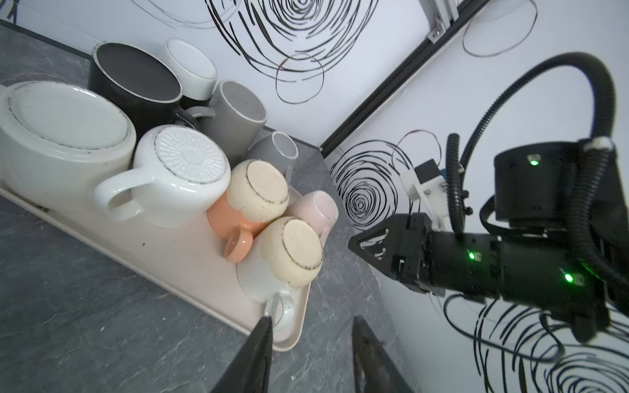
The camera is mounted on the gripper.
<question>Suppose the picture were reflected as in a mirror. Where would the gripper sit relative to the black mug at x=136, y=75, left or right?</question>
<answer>left</answer>
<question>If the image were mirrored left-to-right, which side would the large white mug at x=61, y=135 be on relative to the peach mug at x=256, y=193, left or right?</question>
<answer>right</answer>
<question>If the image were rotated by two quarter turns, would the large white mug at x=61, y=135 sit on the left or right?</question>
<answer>right</answer>
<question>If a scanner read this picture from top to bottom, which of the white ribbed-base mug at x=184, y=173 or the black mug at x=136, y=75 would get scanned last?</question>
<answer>the white ribbed-base mug</answer>
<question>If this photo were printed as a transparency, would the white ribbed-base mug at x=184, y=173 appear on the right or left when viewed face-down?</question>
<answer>right</answer>
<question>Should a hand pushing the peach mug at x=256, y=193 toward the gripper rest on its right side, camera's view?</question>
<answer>no</answer>
